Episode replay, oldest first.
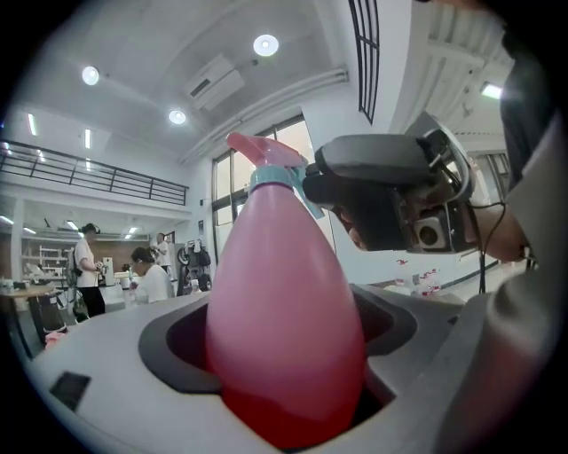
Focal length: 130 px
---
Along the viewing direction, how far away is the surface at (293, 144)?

2.1 meters.

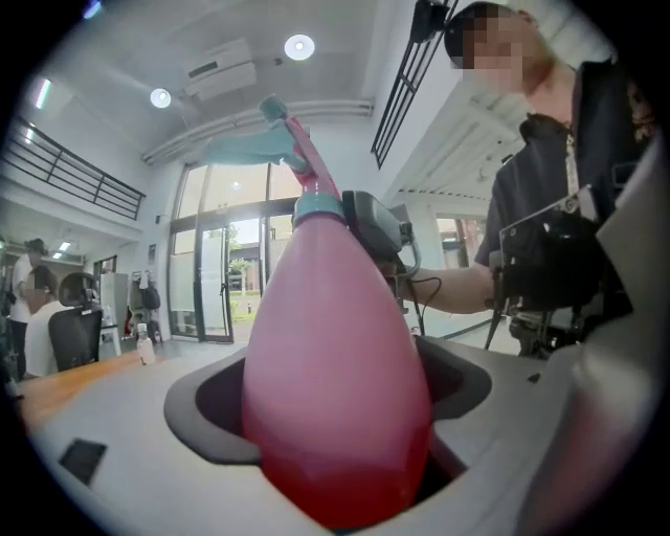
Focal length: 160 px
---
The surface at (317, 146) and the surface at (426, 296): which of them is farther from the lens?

The surface at (317, 146).

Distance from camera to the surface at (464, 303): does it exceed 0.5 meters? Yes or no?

No.

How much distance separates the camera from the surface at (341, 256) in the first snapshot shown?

1.4 meters.

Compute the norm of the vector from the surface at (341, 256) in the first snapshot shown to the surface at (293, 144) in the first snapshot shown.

1.9 meters.

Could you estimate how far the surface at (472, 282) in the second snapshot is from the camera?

0.2 meters.

